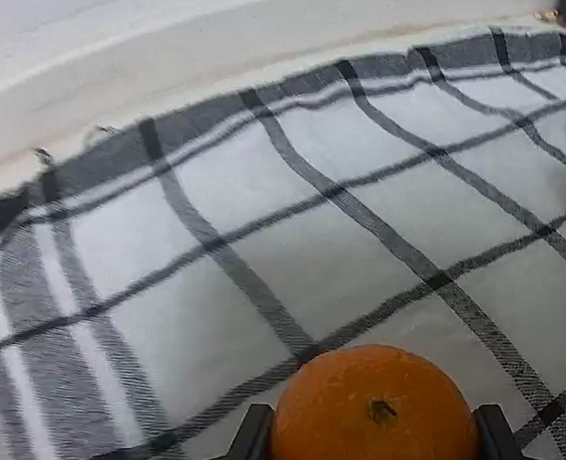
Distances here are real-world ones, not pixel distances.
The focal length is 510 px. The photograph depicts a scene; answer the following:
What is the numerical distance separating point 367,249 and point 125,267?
0.094m

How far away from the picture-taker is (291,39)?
0.975 ft

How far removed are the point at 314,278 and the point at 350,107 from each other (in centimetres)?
11.0

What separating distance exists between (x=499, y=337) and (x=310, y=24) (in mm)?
225

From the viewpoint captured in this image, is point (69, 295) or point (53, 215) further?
point (53, 215)

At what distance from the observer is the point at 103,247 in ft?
0.660

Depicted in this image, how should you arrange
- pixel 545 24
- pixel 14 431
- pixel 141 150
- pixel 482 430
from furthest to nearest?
pixel 545 24 > pixel 141 150 > pixel 14 431 > pixel 482 430

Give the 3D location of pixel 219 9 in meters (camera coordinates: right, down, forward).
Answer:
(-0.040, -0.126, 0.269)

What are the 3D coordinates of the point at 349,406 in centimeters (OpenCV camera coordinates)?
(1.2, 3.4, 9.3)

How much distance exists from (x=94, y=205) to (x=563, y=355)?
201mm

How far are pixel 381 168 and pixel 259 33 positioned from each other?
128 mm

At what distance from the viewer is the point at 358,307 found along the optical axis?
0.168m

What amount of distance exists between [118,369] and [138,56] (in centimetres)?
18.0

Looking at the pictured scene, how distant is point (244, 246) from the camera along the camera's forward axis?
7.58 inches

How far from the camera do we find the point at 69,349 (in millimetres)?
168

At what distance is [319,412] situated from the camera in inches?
3.72

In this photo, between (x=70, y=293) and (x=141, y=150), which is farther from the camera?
(x=141, y=150)

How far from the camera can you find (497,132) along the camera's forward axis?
233 millimetres

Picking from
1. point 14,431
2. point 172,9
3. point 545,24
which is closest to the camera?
point 14,431

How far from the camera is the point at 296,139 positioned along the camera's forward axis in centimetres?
23.5

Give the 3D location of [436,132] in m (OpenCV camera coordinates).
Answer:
(0.073, -0.049, 0.234)

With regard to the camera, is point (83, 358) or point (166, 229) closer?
point (83, 358)

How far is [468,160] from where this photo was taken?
21.9 centimetres
